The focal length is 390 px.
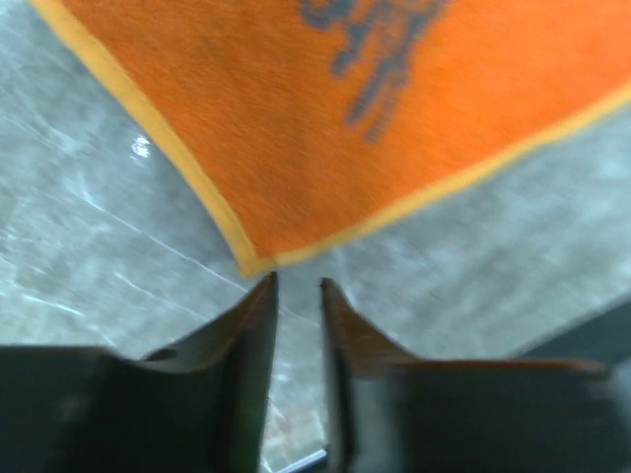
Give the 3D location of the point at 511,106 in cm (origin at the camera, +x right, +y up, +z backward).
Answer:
(6.7, 4.5, -13.0)

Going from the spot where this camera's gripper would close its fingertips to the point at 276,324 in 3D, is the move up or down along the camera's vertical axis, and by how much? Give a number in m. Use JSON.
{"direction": "down", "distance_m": 0.022}

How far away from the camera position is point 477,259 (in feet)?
0.617

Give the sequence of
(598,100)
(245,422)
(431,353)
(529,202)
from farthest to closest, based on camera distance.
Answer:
(431,353)
(529,202)
(598,100)
(245,422)

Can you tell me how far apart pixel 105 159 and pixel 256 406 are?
0.274 feet

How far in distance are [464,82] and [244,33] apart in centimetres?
6.9

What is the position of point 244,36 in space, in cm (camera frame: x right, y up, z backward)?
(-1.8, 5.1, -9.7)

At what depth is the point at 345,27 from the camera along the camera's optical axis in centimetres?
10.3

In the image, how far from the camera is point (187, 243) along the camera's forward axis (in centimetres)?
13.8

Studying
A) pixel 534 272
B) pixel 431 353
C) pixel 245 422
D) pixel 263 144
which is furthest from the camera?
pixel 431 353

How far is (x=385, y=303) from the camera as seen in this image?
192 millimetres

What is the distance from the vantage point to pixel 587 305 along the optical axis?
253mm

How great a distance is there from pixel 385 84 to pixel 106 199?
0.092 m

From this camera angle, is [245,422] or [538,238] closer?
[245,422]

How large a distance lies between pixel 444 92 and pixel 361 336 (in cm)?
8.2

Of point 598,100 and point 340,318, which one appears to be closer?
point 340,318

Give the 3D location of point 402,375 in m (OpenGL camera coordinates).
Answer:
(0.008, -0.013, -0.036)

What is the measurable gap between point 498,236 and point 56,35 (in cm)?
17.8

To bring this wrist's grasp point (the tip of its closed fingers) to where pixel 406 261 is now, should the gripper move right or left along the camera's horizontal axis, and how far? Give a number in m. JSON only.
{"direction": "right", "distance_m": 0.048}

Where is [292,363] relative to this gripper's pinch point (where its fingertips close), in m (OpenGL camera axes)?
(-0.006, -0.049, -0.057)

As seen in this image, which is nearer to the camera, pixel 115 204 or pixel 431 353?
pixel 115 204

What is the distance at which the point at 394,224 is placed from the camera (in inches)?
6.21

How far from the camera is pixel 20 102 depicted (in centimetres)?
9.6

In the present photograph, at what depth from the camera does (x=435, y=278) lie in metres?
0.189

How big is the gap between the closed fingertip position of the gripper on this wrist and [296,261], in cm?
1.1

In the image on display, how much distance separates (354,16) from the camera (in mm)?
102

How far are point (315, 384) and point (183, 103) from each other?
179 mm
